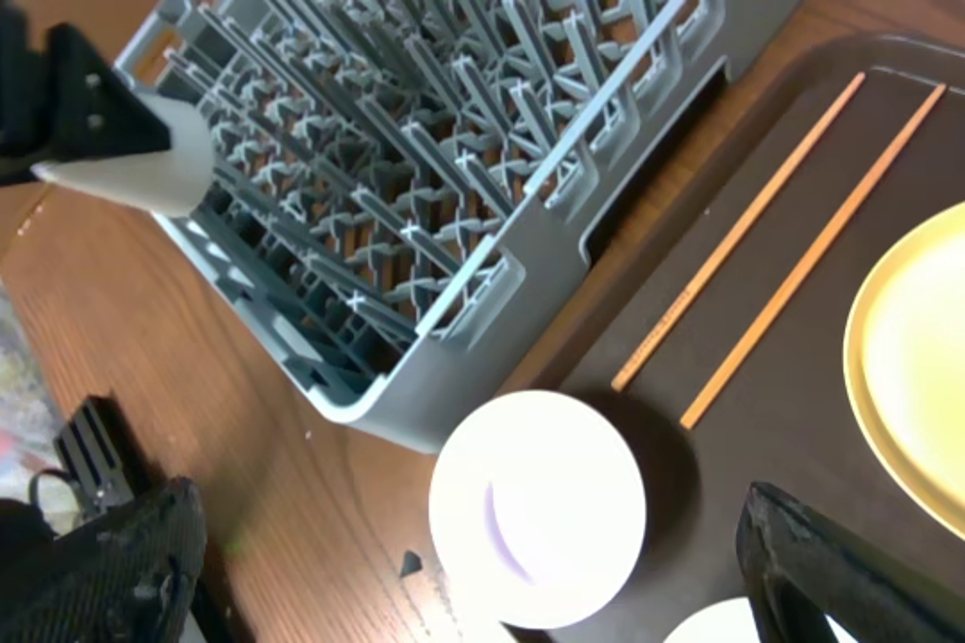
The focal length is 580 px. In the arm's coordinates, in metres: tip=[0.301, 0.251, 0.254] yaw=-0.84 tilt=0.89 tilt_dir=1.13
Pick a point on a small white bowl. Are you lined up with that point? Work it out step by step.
Small white bowl: at (537, 501)
Spot straight below the gripper: (675, 540)
Gap right in the image ≈ -0.076 m
Gap up in the image ≈ 0.022 m
Image right, in the arm's axes = (cos(yaw), sin(yaw)) = (cos(-0.84), sin(-0.84)) = (0.667, -0.745)
Image up, in the arm's axes = (-sin(yaw), cos(yaw)) = (0.745, 0.667)
Move = gap right · image right + gap up · image up = -0.076 · (0.667, -0.745) + 0.022 · (0.745, 0.667) = (-0.034, 0.071) m
Target = tip + move = (0.301, 0.251) + (-0.034, 0.071) = (0.267, 0.322) m
Distance to move = √((-0.034)² + 0.071²) = 0.079 m
Lined up (within 0.02 m)? 0.079 ≥ 0.02, so no
